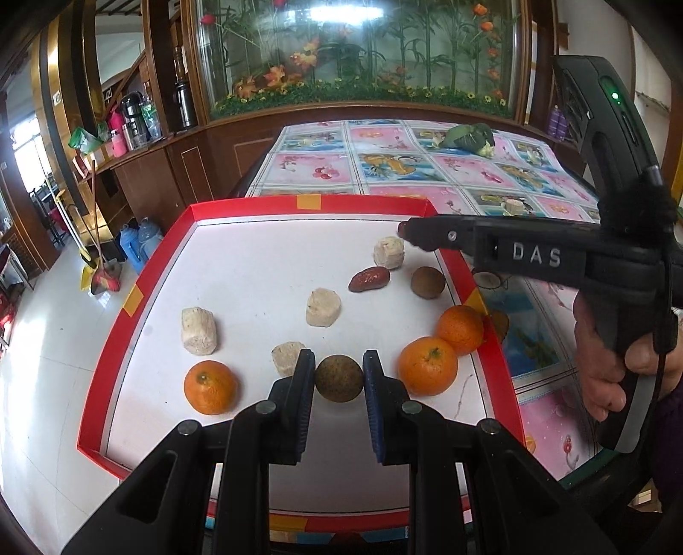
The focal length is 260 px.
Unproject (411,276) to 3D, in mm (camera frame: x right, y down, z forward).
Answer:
(59, -10, 209)

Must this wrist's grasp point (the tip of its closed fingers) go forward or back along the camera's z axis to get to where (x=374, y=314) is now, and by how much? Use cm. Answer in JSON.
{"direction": "forward", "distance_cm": 5.2}

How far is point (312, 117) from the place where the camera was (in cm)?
108.4

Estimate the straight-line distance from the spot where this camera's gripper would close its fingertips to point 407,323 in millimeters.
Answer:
68

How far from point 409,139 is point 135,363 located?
59.7 centimetres

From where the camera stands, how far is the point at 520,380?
14.4 cm

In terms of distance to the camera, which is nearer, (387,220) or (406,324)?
(406,324)

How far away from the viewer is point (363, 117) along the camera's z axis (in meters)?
1.092

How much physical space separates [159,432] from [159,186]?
1473 mm

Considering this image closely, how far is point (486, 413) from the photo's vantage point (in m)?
0.131

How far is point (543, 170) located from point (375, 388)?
0.679 m

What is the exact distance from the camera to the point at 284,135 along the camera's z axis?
0.520 metres

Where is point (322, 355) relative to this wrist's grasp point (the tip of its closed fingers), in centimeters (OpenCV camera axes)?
(-1.0, 0.6, 3.0)

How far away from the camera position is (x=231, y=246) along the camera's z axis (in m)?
0.235

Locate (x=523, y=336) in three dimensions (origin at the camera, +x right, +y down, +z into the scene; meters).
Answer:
(0.147, 0.037, 0.169)

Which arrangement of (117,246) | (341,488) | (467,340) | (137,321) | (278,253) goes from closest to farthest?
(341,488)
(467,340)
(137,321)
(278,253)
(117,246)

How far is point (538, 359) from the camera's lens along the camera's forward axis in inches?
6.02

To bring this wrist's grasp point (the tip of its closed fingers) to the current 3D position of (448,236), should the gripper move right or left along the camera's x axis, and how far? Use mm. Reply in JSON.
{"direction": "right", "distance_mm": 59}

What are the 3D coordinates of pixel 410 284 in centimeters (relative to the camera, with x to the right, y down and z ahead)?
(5.7, -0.4, 20.3)

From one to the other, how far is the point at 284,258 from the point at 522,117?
168.4 cm

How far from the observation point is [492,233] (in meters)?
0.087

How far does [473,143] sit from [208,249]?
0.531 meters

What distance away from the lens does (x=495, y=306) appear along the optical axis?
191mm

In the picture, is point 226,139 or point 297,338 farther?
point 226,139

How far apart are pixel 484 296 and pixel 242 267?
208 millimetres

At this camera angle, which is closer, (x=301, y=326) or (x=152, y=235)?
(x=301, y=326)

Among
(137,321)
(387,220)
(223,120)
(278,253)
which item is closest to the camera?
(137,321)
